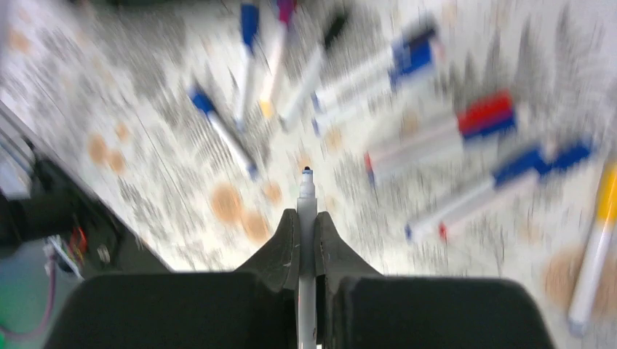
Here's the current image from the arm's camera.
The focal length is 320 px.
Query: Which one is closer up, the slim white pen barrel located at [306, 193] or the point at [557, 17]? Tell me briefly.
Result: Going with the slim white pen barrel located at [306, 193].
Query: How far does the point at [62, 26] lie from the point of view of this shot? Tell me briefly.
Result: 405 mm from the camera.
Query: Would you say the point at [214, 307] sits under 44 mm away from the camera? Answer yes or no.
Result: Yes.
Query: For my depth test, please say which of the point at [579, 14] and the point at [184, 130] is the farther object. Tell me briefly.
Result: The point at [184, 130] is farther.
Query: Where along the depth axis is the point at [317, 80], counting from the camera? Tell me briefly.
Result: I'd say 264 mm.
Query: Say the depth of the point at [543, 56]. Tell me briefly.
Result: I'd estimate 199 mm.
Query: How far is the slim white pen barrel located at [306, 193] located from the point at [62, 26]? Tell me briefly.
Result: 469 mm or so.
